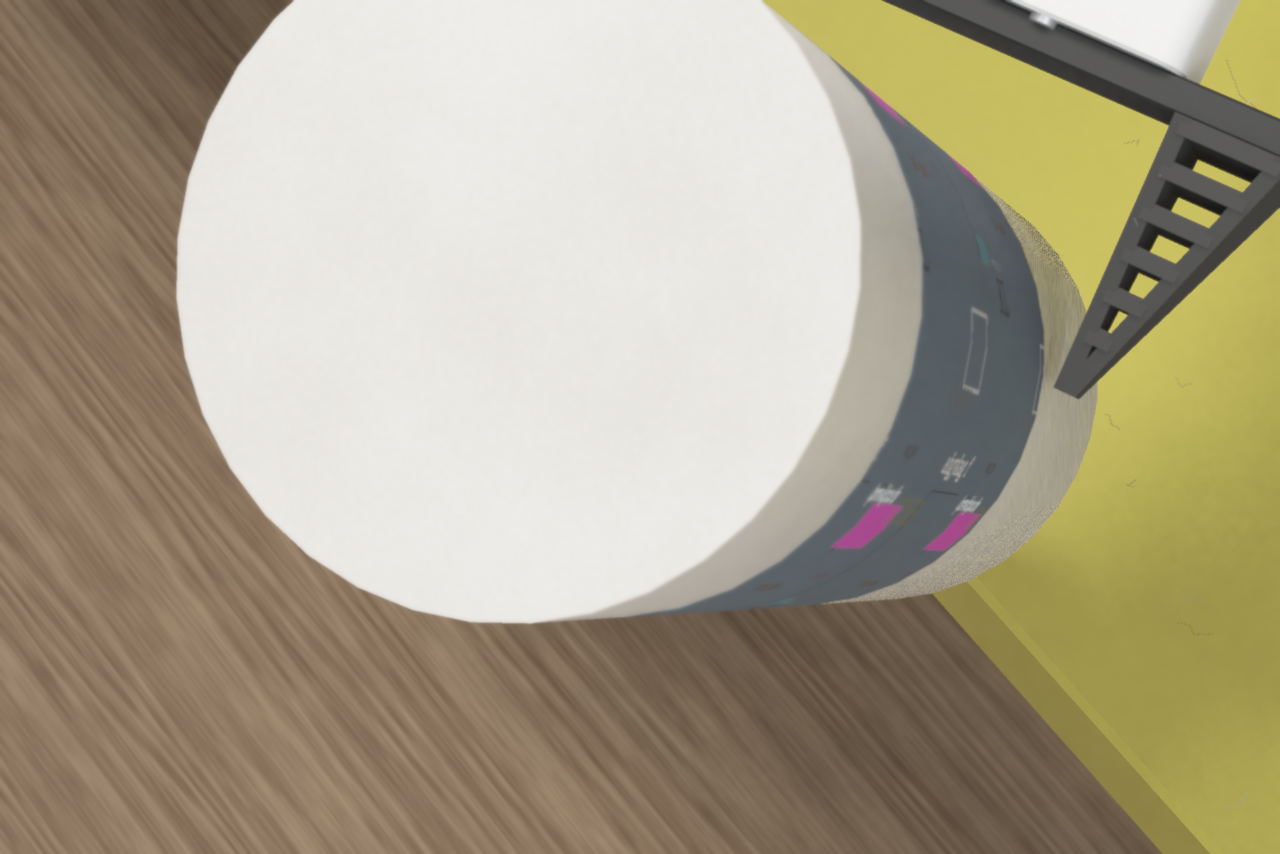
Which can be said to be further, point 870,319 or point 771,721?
point 771,721

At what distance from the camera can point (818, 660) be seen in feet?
5.073

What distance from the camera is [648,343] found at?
1.082 ft

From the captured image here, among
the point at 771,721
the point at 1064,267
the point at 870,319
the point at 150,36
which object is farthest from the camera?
the point at 150,36

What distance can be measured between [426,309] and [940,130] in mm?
437

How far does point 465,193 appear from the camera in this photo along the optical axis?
337mm

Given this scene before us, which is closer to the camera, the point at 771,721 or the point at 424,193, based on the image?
the point at 424,193

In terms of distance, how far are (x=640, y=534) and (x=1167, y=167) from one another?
16.4 centimetres

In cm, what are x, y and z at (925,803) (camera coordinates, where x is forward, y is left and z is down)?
(151.1, -15.7, 20.7)

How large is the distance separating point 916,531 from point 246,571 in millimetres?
1169

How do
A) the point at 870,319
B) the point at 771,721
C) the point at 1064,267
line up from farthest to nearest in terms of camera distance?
the point at 771,721, the point at 1064,267, the point at 870,319

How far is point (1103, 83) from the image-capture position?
46.2cm

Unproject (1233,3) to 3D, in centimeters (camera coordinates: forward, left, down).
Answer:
(47.0, -10.1, -7.2)

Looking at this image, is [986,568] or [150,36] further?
[150,36]

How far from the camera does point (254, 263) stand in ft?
1.131

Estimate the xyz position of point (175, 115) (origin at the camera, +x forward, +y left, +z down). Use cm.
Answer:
(169.5, 28.6, -19.2)

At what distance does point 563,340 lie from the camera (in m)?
0.333

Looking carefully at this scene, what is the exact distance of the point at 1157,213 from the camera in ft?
1.502

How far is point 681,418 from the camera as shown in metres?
0.328

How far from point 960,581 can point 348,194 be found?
23.3 centimetres

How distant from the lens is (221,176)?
347 millimetres

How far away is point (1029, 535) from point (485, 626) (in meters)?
1.027

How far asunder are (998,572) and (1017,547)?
0.155m
